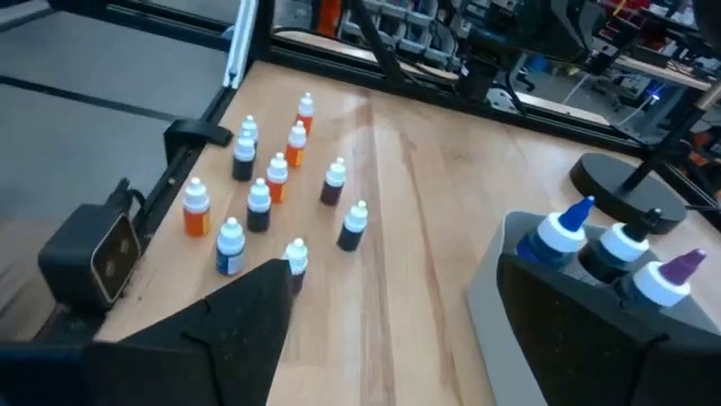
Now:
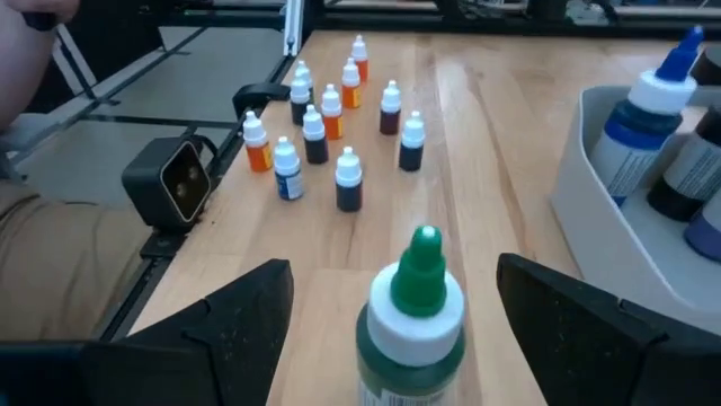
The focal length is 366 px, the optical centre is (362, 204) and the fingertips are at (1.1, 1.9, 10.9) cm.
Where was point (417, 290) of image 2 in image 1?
out of view
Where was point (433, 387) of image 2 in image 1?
out of view
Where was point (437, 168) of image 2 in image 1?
[372, 249]
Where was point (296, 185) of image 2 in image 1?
[237, 262]
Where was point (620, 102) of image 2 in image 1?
[531, 229]
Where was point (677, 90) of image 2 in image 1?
[572, 238]
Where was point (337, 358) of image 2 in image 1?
out of view
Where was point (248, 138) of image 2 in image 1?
[188, 204]
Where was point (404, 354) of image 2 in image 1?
out of view
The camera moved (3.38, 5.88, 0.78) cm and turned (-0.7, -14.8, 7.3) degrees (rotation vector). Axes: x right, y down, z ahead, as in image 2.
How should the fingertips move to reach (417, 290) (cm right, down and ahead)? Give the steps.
Same point in image 1: out of view, so can't triangulate
Depth by eye ≈ 9.1 cm
Right of the camera = (x - centre x) · depth / focal length = (417 - 362) · 9.1 / 366 = 1.4 cm
Down from the camera = (y - centre y) · depth / focal length = (290 - 204) · 9.1 / 366 = 2.1 cm
From the fingertips = (right, down, depth) - fingertips = (1.4, 2.1, 9.1) - (1.1, 1.9, 10.9) = (0.3, 0.2, -1.8) cm
If I closed now, would that point be between the fingertips? yes
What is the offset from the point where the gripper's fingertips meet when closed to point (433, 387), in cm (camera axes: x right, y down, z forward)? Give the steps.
Same point in image 1: out of view, so can't triangulate
Depth by eye ≈ 10.3 cm
Right of the camera = (x - centre x) · depth / focal length = (433 - 362) · 10.3 / 366 = 2.0 cm
Down from the camera = (y - centre y) · depth / focal length = (387 - 204) · 10.3 / 366 = 5.2 cm
From the fingertips = (right, down, depth) - fingertips = (2.0, 5.2, 10.3) - (1.1, 1.9, 10.9) = (0.9, 3.3, -0.6) cm
If I closed now, would that point be between the fingertips? no
